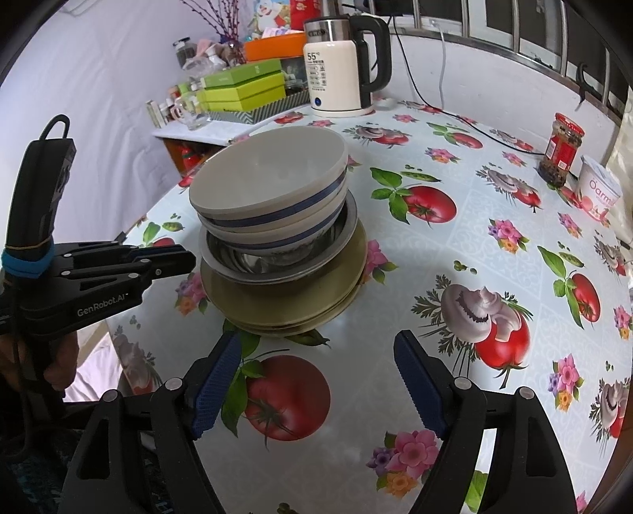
Estimate depth: the steel bowl near column 277, row 270.
(1) 0.08 m
(2) 0.16 m
Answer: (2) 0.16 m
Estimate depth: the spot at column 452, row 182.
(1) 0.28 m
(2) 0.19 m
Answer: (1) 0.28 m
Estimate depth: the spot at column 319, row 314.
(1) 0.25 m
(2) 0.37 m
(3) 0.12 m
(4) 0.17 m
Answer: (4) 0.17 m
Estimate depth: the spot at column 438, row 394.
(1) 0.07 m
(2) 0.04 m
Answer: (1) 0.07 m
Estimate depth: the spot at column 450, row 195.
(1) 0.13 m
(2) 0.26 m
(3) 0.06 m
(4) 0.54 m
Answer: (2) 0.26 m
Estimate depth: the spot at column 386, row 435.
(1) 0.14 m
(2) 0.06 m
Answer: (1) 0.14 m
Measure how much further back the spot at column 359, row 150 is relative to the spot at column 445, row 447.
(1) 0.16 m
(2) 0.30 m
Answer: (2) 0.30 m
What is the true 3D distance from the spot at column 452, row 182 to the steel bowl near column 277, row 270?
(1) 0.19 m
(2) 0.39 m
(3) 0.27 m
Answer: (3) 0.27 m
